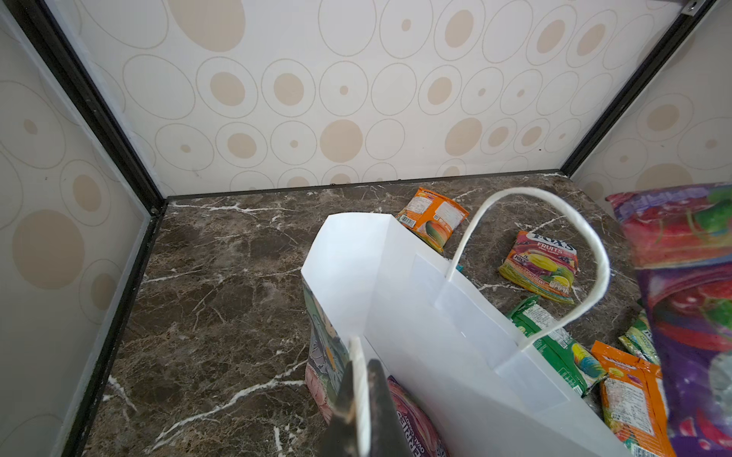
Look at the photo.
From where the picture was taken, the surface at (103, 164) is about 47.5 cm away.
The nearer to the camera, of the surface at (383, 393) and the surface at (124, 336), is the surface at (383, 393).
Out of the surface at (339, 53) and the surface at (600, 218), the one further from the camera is the surface at (600, 218).
